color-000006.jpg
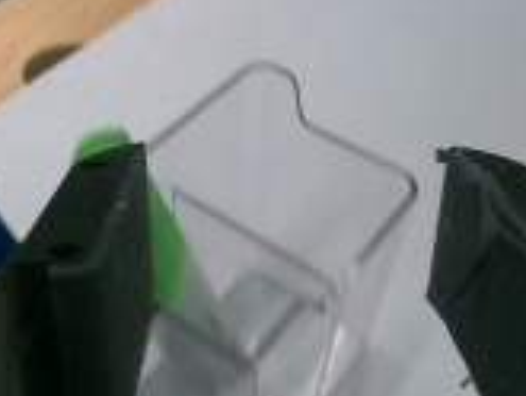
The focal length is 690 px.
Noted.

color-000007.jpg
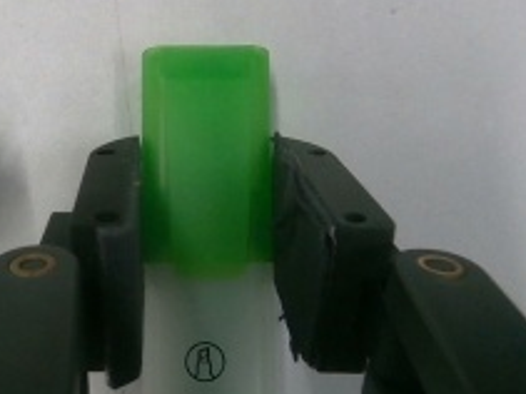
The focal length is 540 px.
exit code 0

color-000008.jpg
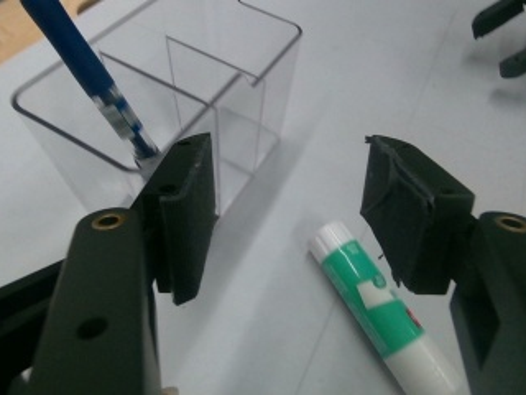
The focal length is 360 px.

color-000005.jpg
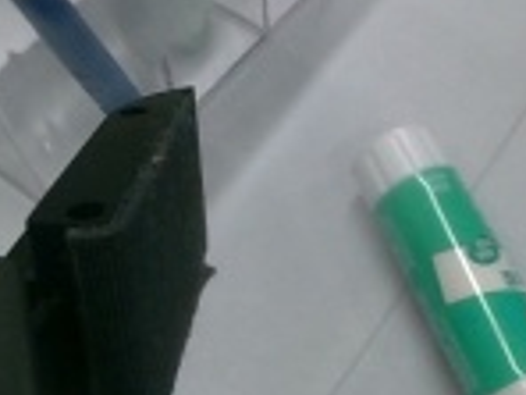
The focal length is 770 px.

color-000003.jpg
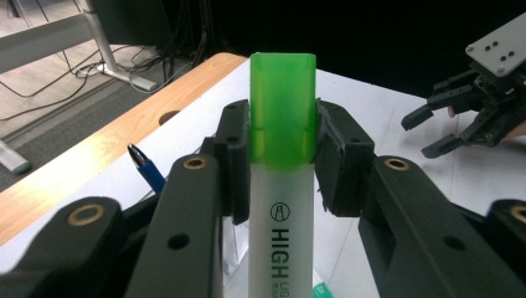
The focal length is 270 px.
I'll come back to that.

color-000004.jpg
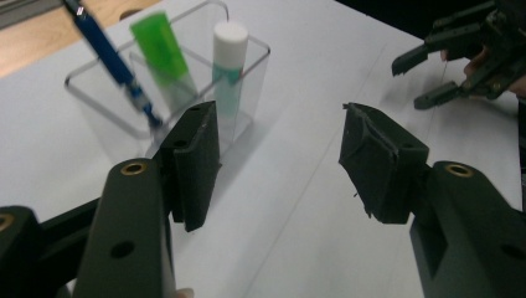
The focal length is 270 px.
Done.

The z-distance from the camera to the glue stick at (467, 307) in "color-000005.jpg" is 0.18 m.
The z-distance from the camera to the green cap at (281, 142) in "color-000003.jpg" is 0.10 m.
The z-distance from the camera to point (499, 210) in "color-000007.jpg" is 0.12 m.
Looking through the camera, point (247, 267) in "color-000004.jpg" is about 0.20 m away.
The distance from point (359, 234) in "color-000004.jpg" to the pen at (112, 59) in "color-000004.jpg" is 0.22 m.
